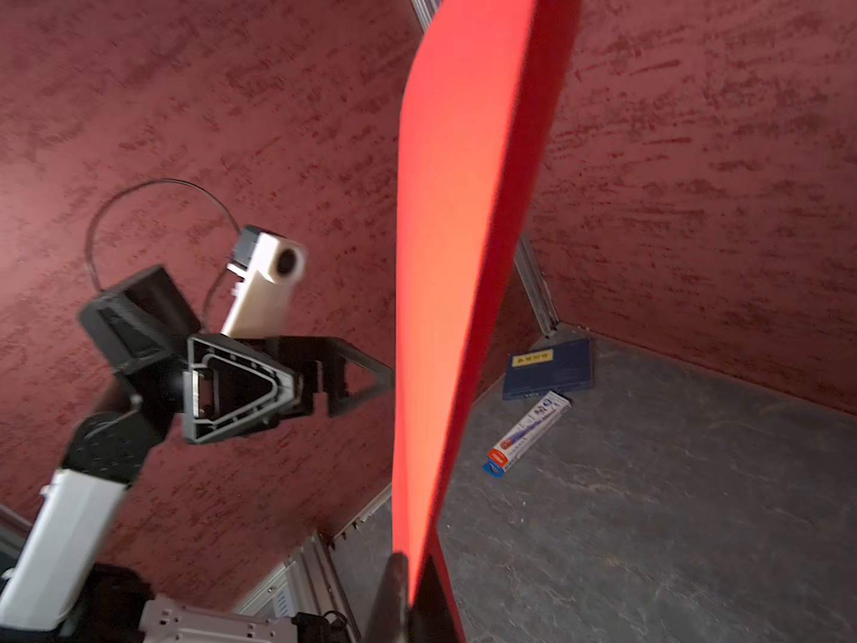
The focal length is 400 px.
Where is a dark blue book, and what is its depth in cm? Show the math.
Pixel: (555, 368)
Endpoints: (505, 376), (592, 362)
Size in the image = sqrt((592 - 505)^2 + (376 - 362)^2) = 88 px
True size: about 18.3 cm
Depth = focal length * true size / size in the image = 400 * 18.3 / 88 = 83.2 cm
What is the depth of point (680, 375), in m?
0.711
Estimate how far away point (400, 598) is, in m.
0.078
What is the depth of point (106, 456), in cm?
32.6
